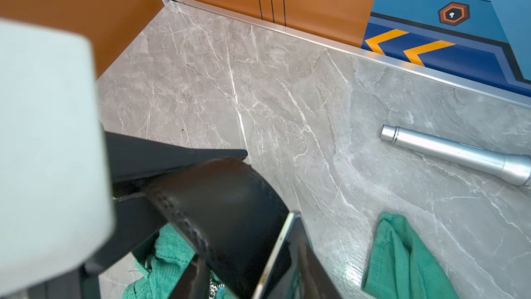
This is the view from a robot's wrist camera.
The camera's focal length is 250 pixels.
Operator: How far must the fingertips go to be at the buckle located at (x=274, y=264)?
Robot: 1 cm
